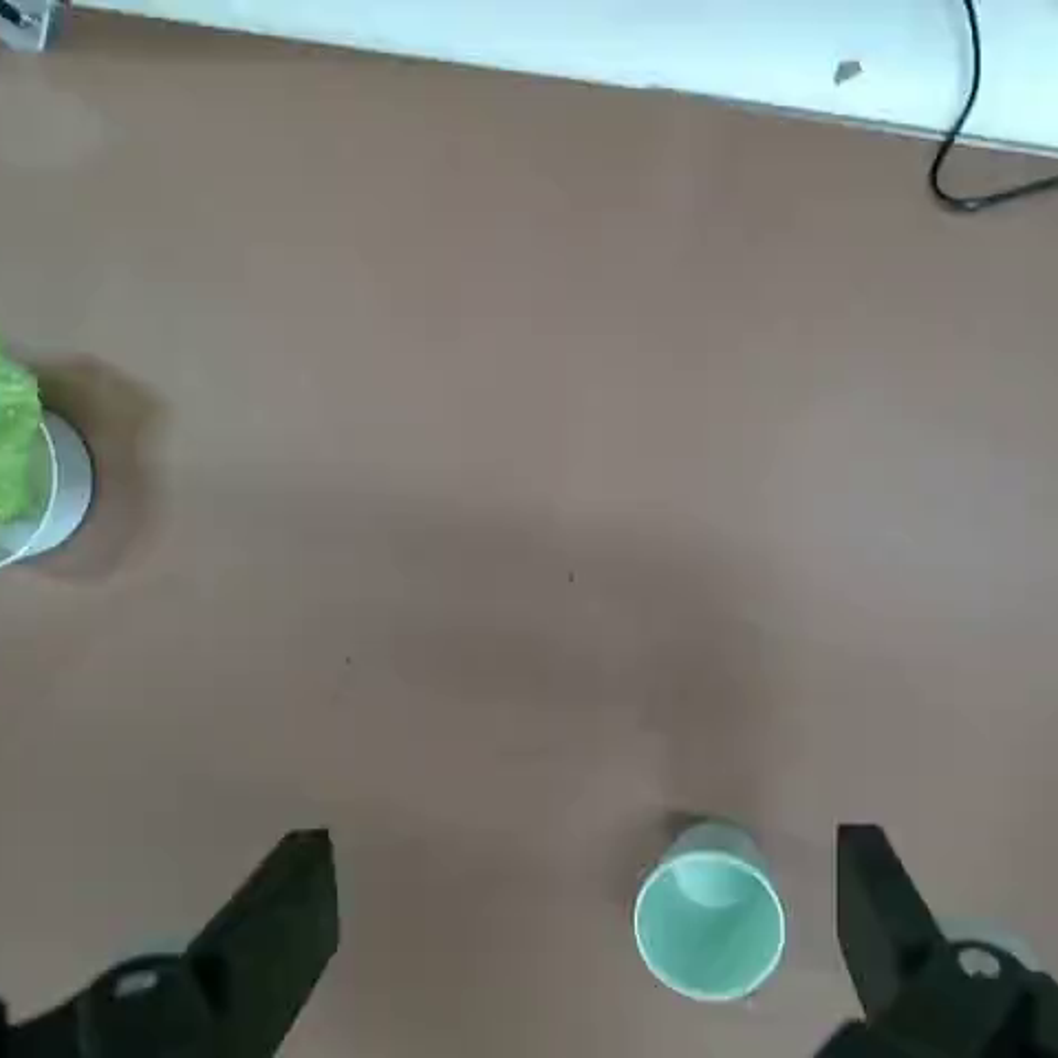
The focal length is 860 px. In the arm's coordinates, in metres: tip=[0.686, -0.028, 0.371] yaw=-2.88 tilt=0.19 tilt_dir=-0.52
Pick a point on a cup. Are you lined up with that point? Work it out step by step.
Cup: at (708, 918)
Spot straight below the gripper: (710, 632)
Error right in the picture ≈ -0.001 m
Error up in the picture ≈ -0.171 m
Picture right, in the arm's axes = (cos(yaw), sin(yaw)) = (cos(-2.88), sin(-2.88)) = (-0.966, -0.259)
Picture up, in the arm's axes = (-sin(yaw), cos(yaw)) = (0.259, -0.966)
Move = error right × picture right + error up × picture up = -0.001 × (-0.966, -0.259) + (-0.171) × (0.259, -0.966) = (-0.043, 0.165) m
New position = tip + move = (0.686, -0.028) + (-0.043, 0.165) = (0.643, 0.137) m
Length of the move = √((-0.043)² + 0.165²) = 0.171 m
Lined up (within 0.02 m)? 0.171 ≥ 0.02, so no
